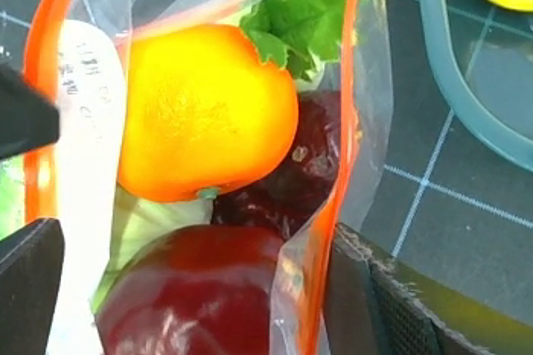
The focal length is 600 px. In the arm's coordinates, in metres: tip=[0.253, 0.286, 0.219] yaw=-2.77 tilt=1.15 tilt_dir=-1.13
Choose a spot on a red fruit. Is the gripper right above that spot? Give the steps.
Red fruit: pixel (183, 319)
Going straight down, the gripper lands at: (212, 261)
Gap right in the image ~ -0.008 m
Gap up in the image ~ -0.018 m
Image right, in the arm's axes = (cos(yaw), sin(yaw)) = (cos(-2.77), sin(-2.77)) = (-0.932, -0.363)
Image up, in the arm's axes = (-sin(yaw), cos(yaw)) = (0.363, -0.932)
Move = gap right * image right + gap up * image up = -0.008 * (-0.932, -0.363) + (-0.018) * (0.363, -0.932) = (0.001, 0.020) m
Target = tip + move = (0.253, 0.286) + (0.001, 0.020) = (0.254, 0.306) m
Distance to move = sqrt(0.001**2 + 0.020**2) = 0.02002 m
Lined up (within 0.02 m)? 0.02002 >= 0.02, so no
